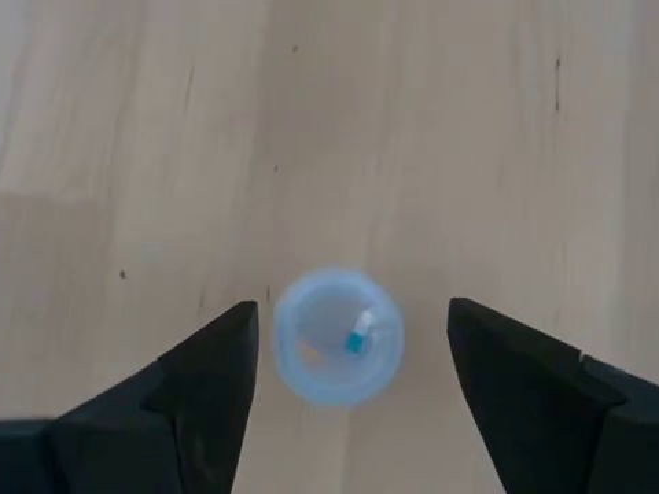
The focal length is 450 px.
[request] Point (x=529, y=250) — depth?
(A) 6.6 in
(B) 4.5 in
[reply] (A) 6.6 in
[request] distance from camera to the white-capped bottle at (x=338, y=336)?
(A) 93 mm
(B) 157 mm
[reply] (B) 157 mm
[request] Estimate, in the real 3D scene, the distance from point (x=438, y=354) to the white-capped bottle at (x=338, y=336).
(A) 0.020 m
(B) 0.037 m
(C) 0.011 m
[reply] (B) 0.037 m
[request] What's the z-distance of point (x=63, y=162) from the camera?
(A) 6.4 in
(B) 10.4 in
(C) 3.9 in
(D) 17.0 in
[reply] (A) 6.4 in
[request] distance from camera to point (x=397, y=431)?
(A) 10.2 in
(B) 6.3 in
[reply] (B) 6.3 in
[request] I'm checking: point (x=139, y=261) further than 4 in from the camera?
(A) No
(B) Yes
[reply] (B) Yes
